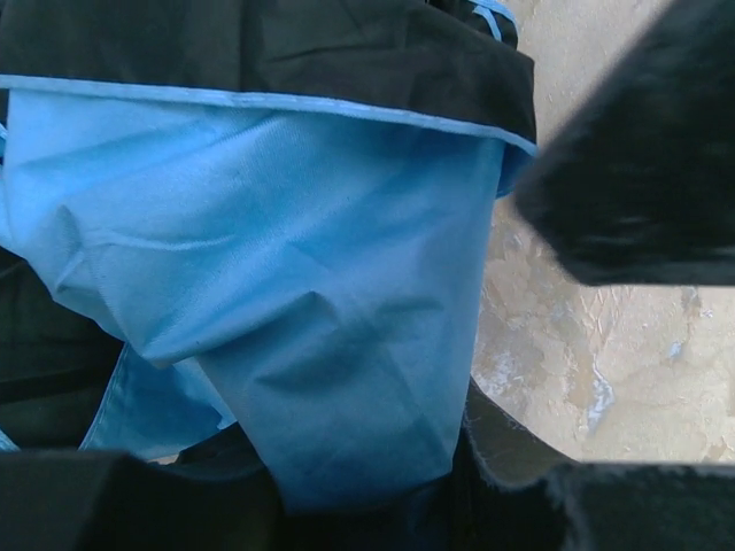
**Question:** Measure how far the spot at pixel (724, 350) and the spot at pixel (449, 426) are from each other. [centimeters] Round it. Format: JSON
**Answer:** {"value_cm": 21}

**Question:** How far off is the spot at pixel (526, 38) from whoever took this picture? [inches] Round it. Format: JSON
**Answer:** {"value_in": 7}

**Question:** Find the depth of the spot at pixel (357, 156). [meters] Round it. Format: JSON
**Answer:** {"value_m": 0.07}

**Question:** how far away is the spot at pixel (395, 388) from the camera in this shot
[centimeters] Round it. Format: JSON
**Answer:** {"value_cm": 7}

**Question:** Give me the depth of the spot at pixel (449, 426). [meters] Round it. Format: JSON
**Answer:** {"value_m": 0.08}

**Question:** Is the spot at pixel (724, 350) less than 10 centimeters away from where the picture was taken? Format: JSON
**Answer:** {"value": false}

